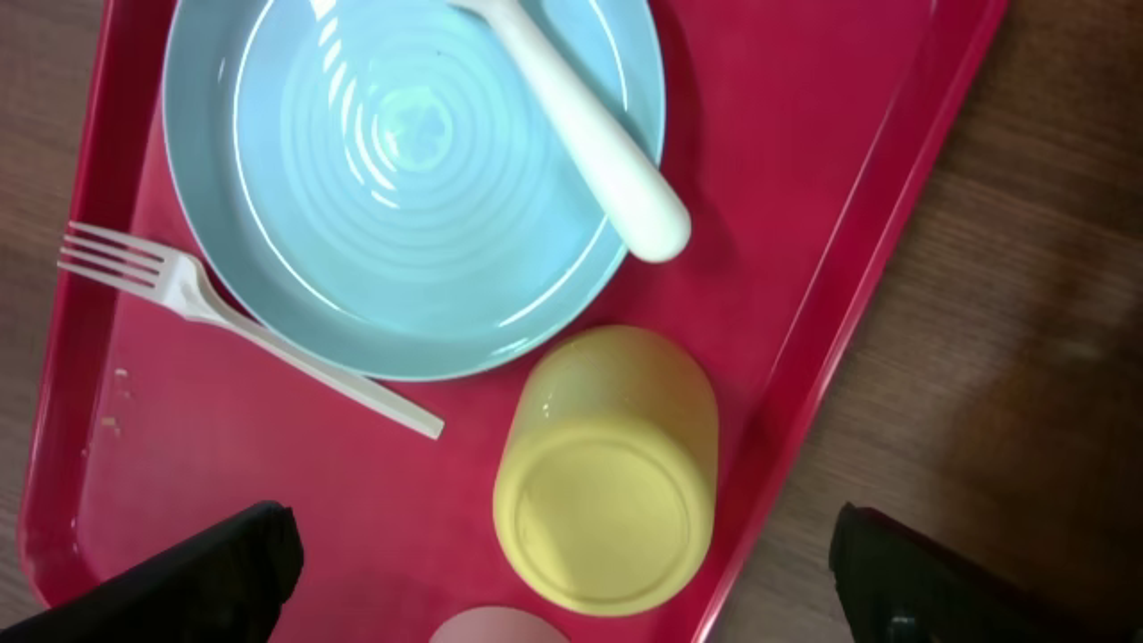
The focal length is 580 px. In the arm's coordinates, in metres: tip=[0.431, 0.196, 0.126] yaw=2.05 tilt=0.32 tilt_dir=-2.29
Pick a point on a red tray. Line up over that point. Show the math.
Red tray: pixel (188, 431)
Going straight down, the gripper lands at: (590, 434)
Gap right in the picture: about -0.188 m
Gap up in the picture: about -0.037 m
Picture right, in the arm's axes = (cos(yaw), sin(yaw)) = (cos(2.05), sin(2.05)) = (-0.461, 0.887)
Picture up, in the arm's axes = (-sin(yaw), cos(yaw)) = (-0.887, -0.461)
Move = gap right * picture right + gap up * picture up = -0.188 * (-0.461, 0.887) + (-0.037) * (-0.887, -0.461) = (0.119, -0.150) m
Target = tip + move = (0.431, 0.196) + (0.119, -0.150) = (0.550, 0.046) m
Distance to move = sqrt(0.119^2 + (-0.150)^2) = 0.191 m
Lined up before moving (within 0.02 m)? 0.191 >= 0.02, so no
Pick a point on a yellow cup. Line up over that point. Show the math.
Yellow cup: pixel (609, 465)
Going straight down, the gripper lands at: (590, 434)
Gap right in the picture: about 0.005 m
Gap up in the picture: about -0.007 m
Picture right, in the arm's axes = (cos(yaw), sin(yaw)) = (cos(2.05), sin(2.05)) = (-0.461, 0.887)
Picture up, in the arm's axes = (-sin(yaw), cos(yaw)) = (-0.887, -0.461)
Move = gap right * picture right + gap up * picture up = 0.005 * (-0.461, 0.887) + (-0.007) * (-0.887, -0.461) = (0.004, 0.008) m
Target = tip + move = (0.431, 0.196) + (0.004, 0.008) = (0.435, 0.204) m
Distance to move = sqrt(0.004^2 + 0.008^2) = 0.009 m
Lined up before moving (within 0.02 m)? 0.009 < 0.02, so yes
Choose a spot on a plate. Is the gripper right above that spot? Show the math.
Plate: pixel (406, 234)
Going straight down, the gripper lands at: (590, 434)
Gap right in the picture: about -0.079 m
Gap up in the picture: about 0.050 m
Picture right, in the arm's axes = (cos(yaw), sin(yaw)) = (cos(2.05), sin(2.05)) = (-0.461, 0.887)
Picture up, in the arm's axes = (-sin(yaw), cos(yaw)) = (-0.887, -0.461)
Move = gap right * picture right + gap up * picture up = -0.079 * (-0.461, 0.887) + 0.050 * (-0.887, -0.461) = (-0.008, -0.093) m
Target = tip + move = (0.431, 0.196) + (-0.008, -0.093) = (0.423, 0.103) m
Distance to move = sqrt((-0.008)^2 + (-0.093)^2) = 0.093 m
Lined up (within 0.02 m)? 0.093 >= 0.02, so no
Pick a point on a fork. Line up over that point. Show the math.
Fork: pixel (152, 270)
Going straight down, the gripper lands at: (590, 434)
Gap right in the picture: about -0.196 m
Gap up in the picture: about 0.034 m
Picture right, in the arm's axes = (cos(yaw), sin(yaw)) = (cos(2.05), sin(2.05)) = (-0.461, 0.887)
Picture up, in the arm's axes = (-sin(yaw), cos(yaw)) = (-0.887, -0.461)
Move = gap right * picture right + gap up * picture up = -0.196 * (-0.461, 0.887) + 0.034 * (-0.887, -0.461) = (0.060, -0.190) m
Target = tip + move = (0.431, 0.196) + (0.060, -0.190) = (0.491, 0.006) m
Distance to move = sqrt(0.060^2 + (-0.190)^2) = 0.199 m
Lined up before moving (within 0.02 m)? 0.199 >= 0.02, so no
